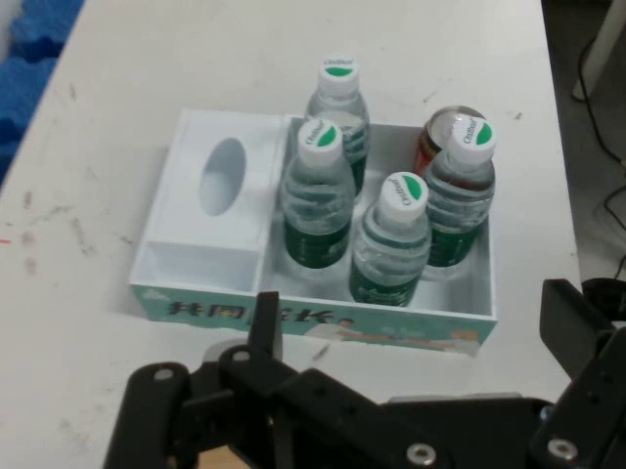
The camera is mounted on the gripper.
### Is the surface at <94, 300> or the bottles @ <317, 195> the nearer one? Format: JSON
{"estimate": "bottles @ <317, 195>"}

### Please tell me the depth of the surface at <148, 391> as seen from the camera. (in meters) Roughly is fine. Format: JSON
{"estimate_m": 0.12}

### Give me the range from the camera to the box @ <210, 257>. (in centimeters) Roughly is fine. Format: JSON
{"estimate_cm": 51}

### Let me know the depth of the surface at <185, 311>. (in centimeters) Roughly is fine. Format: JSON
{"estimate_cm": 52}

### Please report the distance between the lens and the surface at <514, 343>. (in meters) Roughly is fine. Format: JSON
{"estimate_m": 0.54}

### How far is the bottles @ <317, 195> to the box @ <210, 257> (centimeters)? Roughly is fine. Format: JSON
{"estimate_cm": 12}

